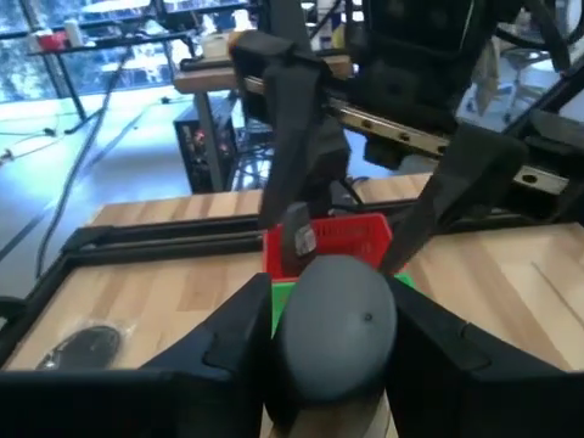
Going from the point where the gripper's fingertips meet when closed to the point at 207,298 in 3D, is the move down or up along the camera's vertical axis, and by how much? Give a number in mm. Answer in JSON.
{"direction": "down", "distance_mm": 79}

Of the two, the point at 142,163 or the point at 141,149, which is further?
the point at 141,149

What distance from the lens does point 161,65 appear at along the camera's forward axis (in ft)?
13.32

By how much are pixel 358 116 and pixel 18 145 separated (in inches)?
172.38

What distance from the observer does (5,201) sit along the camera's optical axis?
274.5 cm

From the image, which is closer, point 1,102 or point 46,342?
point 46,342

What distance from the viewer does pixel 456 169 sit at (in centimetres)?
16.9

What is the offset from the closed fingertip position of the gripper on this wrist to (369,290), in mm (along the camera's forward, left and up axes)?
(-34, -5, 7)

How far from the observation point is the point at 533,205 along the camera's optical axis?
194 mm

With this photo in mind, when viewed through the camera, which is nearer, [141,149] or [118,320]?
[118,320]

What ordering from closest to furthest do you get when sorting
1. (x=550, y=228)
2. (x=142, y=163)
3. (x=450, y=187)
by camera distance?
1. (x=450, y=187)
2. (x=550, y=228)
3. (x=142, y=163)

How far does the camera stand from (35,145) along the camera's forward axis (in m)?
3.67

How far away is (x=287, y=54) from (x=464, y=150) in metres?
0.10

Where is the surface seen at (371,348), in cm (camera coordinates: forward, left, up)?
(7.1, -1.4, -2.3)

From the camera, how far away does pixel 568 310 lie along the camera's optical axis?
0.41 m

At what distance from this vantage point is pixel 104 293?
20.37 inches

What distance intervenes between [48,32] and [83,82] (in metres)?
0.64

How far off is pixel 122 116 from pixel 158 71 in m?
0.60

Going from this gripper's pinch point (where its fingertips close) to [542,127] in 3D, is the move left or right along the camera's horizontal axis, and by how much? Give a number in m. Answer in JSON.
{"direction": "right", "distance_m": 0.094}

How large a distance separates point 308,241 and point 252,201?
24.6 centimetres

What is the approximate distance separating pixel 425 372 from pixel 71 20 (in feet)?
14.36

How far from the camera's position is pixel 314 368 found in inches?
2.72

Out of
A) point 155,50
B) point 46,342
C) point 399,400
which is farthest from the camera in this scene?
point 155,50

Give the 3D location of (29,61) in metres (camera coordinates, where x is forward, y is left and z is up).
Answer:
(4.035, 2.712, 1.629)

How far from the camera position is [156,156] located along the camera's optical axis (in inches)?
123.77

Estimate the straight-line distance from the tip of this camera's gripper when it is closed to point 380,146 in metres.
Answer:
0.13

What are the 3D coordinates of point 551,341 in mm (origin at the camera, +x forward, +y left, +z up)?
(382, -254, -120)
